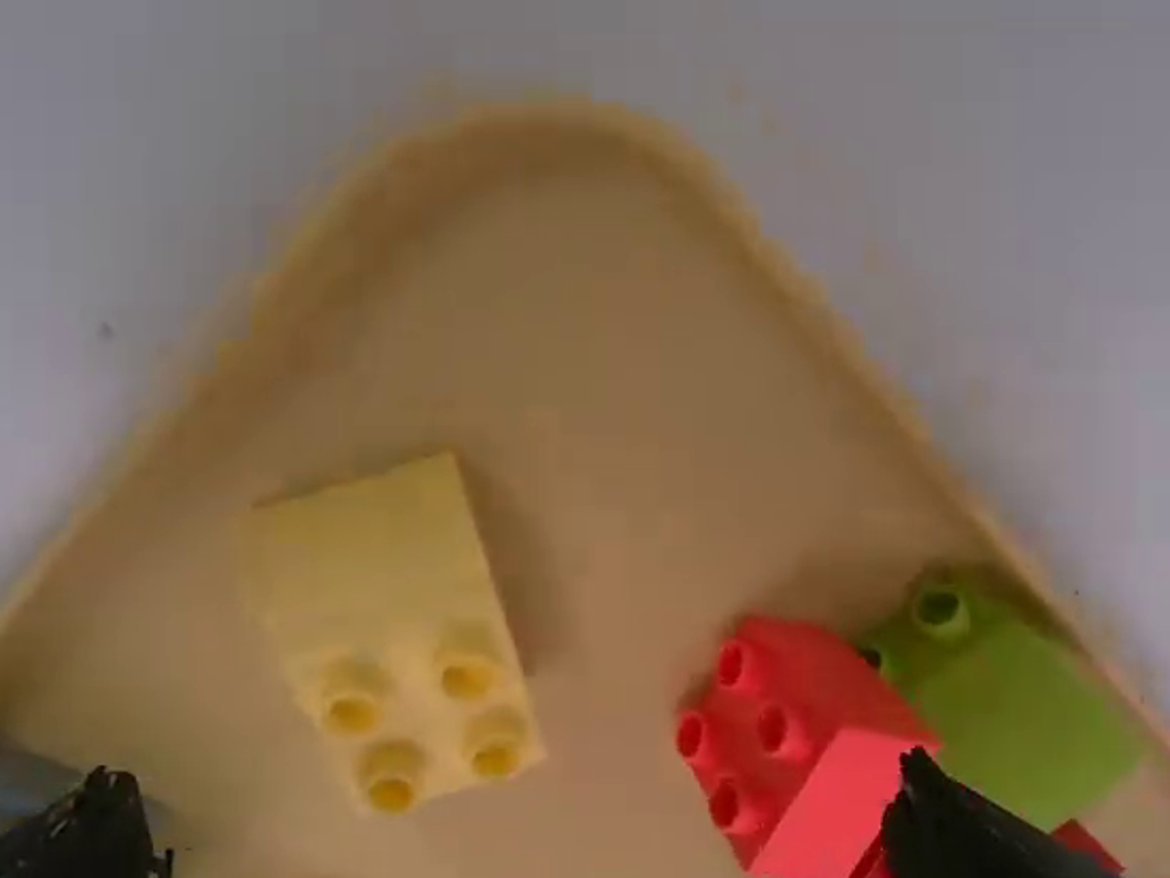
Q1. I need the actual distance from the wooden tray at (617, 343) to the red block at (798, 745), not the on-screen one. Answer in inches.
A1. 2.6

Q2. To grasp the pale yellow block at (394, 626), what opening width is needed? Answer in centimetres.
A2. 3.1

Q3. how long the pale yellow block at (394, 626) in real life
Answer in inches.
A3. 2.0

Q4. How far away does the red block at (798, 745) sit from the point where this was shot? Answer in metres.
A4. 0.125

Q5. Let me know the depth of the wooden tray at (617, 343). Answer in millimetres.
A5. 121

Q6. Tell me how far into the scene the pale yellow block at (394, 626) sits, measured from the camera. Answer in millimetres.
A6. 115

